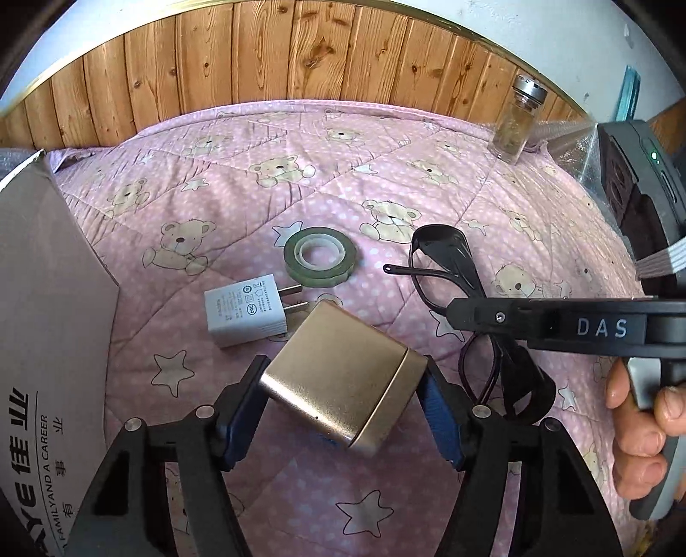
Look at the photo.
Give me the range from the camera to the surface at x=340, y=172. Give it in inches. Digits only.
10.0
Given the surface at x=367, y=149 and the surface at x=214, y=428, return the one farther from the camera.
surface at x=367, y=149
Which one is more distant from the lens: the surface at x=294, y=393 or the surface at x=207, y=361?
surface at x=207, y=361
